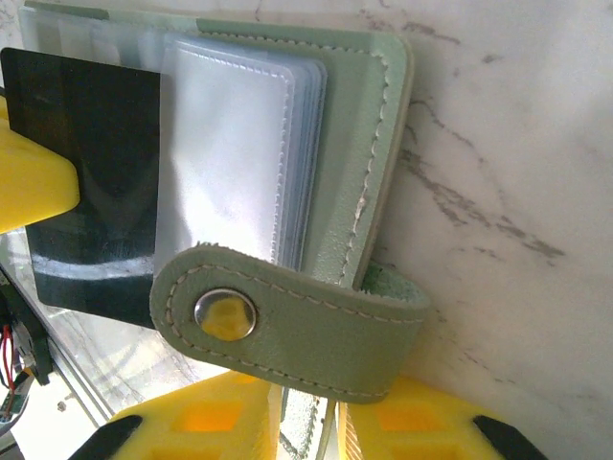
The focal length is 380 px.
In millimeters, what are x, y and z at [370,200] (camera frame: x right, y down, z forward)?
(12, -6, 72)

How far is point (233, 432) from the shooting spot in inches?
2.40

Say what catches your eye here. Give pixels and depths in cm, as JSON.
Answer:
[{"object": "snap strap", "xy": [287, 326], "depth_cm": 5.9}]

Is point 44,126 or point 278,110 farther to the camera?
point 44,126

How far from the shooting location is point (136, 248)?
0.119 m

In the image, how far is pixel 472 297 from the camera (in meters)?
0.066

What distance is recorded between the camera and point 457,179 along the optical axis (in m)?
0.063

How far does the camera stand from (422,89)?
0.062m

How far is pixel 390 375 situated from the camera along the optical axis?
67mm

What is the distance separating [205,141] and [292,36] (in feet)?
0.104

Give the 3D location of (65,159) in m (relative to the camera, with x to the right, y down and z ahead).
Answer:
(-0.072, -0.022, 0.112)

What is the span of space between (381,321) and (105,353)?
8.16 inches

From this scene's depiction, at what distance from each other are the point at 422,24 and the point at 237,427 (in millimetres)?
72

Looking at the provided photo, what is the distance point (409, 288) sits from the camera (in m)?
0.071

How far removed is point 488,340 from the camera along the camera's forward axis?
67 millimetres

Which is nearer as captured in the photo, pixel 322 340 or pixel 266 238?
pixel 322 340
